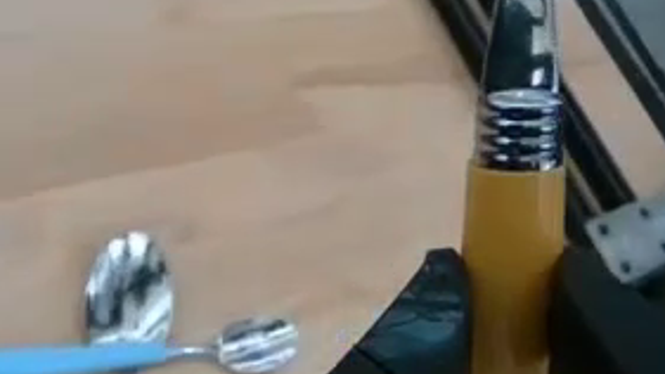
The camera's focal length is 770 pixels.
Let me know the depth of the orange-handled spoon at 512,79.

About 3.7 in

Which one is more distant from the lens: point 48,126 or point 547,292?

Point 48,126

Could you tell me how far apart point 566,370 and the orange-handled spoon at 512,79 really are?

About 1.4 in

If I'm looking through this camera, how far away is point 547,372?

About 3.5 in

Depth reading at point 566,370?

About 3.1 in

Tell me if point 15,48 is nearer to the camera than 9 in.

No

What's the z-distance of point 192,183 from the camera?

About 17.3 in

